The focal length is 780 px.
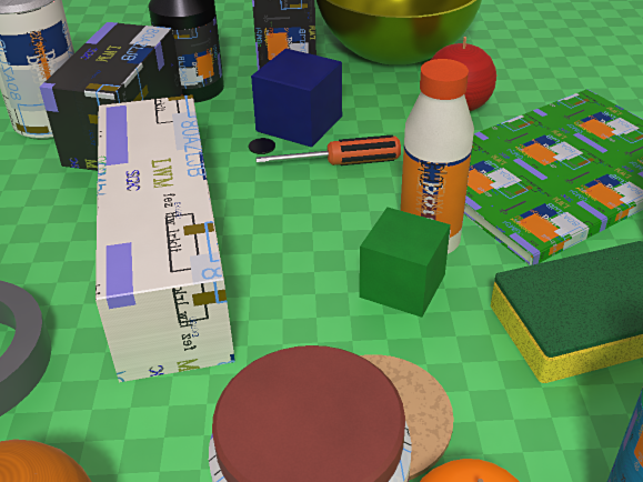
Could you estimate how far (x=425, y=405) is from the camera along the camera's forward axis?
45.4 cm

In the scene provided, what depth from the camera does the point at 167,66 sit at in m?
0.684

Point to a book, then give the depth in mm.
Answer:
(564,174), 616 mm

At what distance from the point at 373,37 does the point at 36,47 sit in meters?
0.294

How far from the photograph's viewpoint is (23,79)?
2.120 ft

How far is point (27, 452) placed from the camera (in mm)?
359

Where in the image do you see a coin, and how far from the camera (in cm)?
(261, 146), 67.2 cm

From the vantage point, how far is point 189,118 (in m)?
0.576

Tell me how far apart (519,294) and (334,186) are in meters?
0.198

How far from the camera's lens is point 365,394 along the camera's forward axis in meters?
0.326

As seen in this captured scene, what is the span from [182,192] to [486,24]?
1.599 ft

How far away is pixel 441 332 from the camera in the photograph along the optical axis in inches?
19.83

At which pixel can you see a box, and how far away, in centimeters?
[158,242], 46.8 centimeters

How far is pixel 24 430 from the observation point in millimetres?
453

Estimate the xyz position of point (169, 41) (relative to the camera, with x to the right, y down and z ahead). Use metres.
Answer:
(-0.132, -0.173, 0.682)

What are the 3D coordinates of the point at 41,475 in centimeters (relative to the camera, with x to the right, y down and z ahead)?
(-12.3, 10.3, 34.9)
